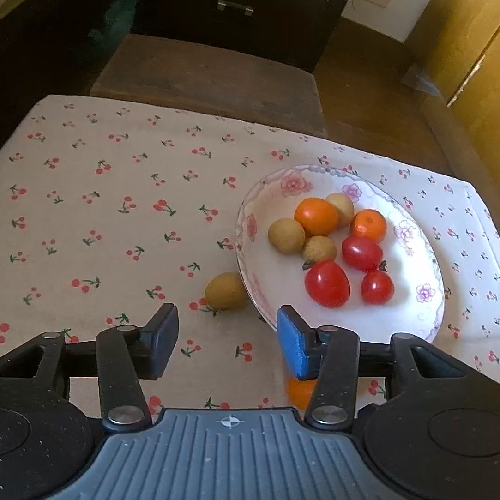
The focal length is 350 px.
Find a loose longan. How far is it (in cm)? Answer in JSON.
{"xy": [226, 291], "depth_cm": 21.9}
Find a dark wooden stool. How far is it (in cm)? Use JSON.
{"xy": [208, 78], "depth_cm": 38.7}
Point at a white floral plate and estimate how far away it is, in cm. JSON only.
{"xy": [421, 317], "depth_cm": 24.0}
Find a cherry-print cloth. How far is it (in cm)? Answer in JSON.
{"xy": [83, 221], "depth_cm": 24.2}
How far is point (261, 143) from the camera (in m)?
0.339
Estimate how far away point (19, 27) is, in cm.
28.4
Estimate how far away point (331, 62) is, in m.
1.061
